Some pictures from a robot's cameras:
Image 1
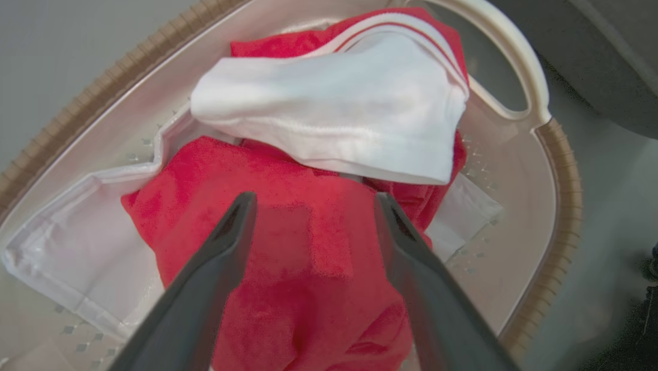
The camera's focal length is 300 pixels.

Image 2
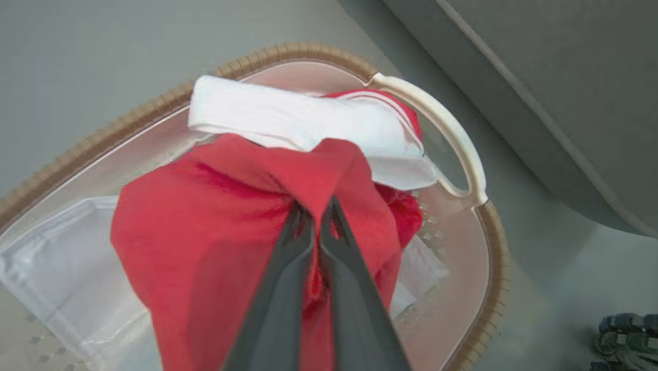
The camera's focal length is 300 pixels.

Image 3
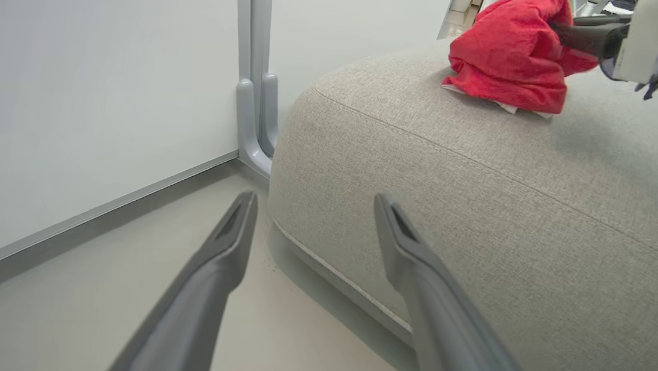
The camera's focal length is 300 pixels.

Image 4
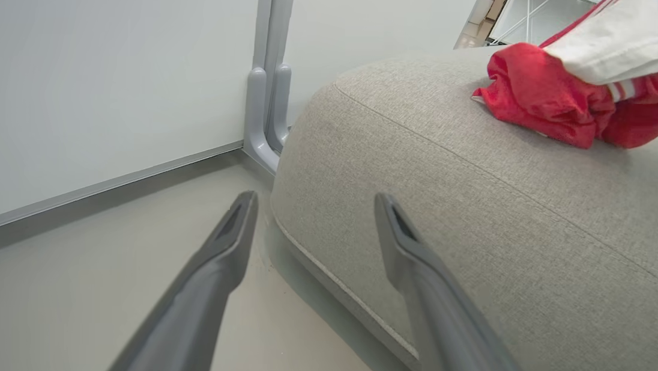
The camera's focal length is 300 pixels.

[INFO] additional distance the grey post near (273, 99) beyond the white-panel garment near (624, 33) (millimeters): 387
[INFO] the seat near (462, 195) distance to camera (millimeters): 261
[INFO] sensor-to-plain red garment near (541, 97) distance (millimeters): 263
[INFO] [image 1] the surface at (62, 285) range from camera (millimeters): 144
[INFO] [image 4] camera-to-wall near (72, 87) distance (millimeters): 340
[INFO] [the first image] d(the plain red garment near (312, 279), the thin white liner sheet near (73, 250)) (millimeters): 133
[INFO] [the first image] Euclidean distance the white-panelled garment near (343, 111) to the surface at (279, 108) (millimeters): 30
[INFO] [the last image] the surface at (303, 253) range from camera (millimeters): 417
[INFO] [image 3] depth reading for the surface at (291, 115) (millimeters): 380
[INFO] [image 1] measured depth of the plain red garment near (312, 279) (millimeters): 136
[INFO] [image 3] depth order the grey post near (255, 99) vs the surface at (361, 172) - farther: grey post near (255, 99)
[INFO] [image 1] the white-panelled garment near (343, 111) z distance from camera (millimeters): 139
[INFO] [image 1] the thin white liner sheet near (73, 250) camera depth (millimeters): 147
